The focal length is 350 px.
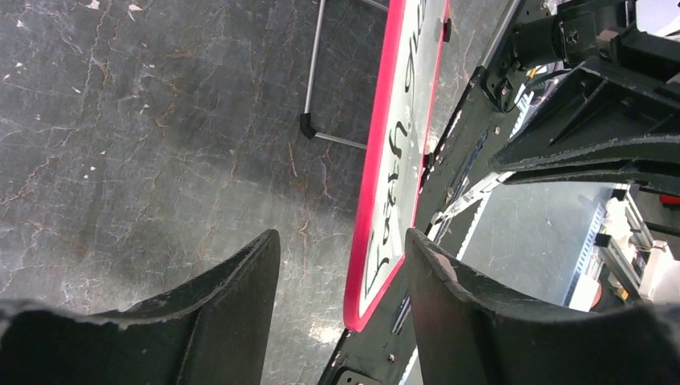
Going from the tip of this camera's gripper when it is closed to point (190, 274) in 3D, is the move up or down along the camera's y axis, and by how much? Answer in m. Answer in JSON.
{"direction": "down", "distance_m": 0.052}

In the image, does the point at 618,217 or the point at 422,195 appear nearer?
the point at 422,195

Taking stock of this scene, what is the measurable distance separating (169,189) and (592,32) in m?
0.490

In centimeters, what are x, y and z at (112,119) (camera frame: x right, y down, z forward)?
(-17.6, -5.6, 26.0)

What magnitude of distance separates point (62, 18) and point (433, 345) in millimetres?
311

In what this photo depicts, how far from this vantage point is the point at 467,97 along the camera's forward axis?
18.66 inches

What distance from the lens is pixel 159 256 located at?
28.6cm

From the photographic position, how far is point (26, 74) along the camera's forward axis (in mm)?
232

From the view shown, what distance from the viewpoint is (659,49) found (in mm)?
180

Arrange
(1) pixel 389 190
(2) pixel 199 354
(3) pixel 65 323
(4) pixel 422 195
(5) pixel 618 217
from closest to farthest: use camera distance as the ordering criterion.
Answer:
(3) pixel 65 323 < (2) pixel 199 354 < (1) pixel 389 190 < (4) pixel 422 195 < (5) pixel 618 217

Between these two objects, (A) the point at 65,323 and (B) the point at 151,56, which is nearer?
(A) the point at 65,323

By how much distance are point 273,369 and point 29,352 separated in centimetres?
36.2

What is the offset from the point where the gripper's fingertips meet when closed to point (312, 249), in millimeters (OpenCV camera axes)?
(-33, 41, 216)

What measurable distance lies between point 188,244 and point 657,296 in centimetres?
109.2

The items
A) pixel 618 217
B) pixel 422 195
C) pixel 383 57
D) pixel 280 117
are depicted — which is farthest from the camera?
pixel 618 217

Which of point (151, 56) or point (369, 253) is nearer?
point (369, 253)

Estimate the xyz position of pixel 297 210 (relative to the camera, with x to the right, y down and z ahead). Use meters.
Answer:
(-0.049, 0.017, 0.352)

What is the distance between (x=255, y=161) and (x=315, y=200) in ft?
0.248

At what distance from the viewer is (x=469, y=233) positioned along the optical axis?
0.501 m

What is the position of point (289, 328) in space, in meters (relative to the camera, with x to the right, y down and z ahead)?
(-0.058, 0.140, 0.358)

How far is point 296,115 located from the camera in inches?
13.45

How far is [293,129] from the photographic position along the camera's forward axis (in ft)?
1.120

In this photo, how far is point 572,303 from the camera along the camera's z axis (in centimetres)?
69.6

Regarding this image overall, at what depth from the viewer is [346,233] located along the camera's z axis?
0.388 metres

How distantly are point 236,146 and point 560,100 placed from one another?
25.5 cm

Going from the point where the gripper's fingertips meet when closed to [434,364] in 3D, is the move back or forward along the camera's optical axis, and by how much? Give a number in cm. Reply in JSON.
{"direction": "back", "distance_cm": 5.4}

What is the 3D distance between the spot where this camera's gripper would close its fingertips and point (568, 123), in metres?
0.162
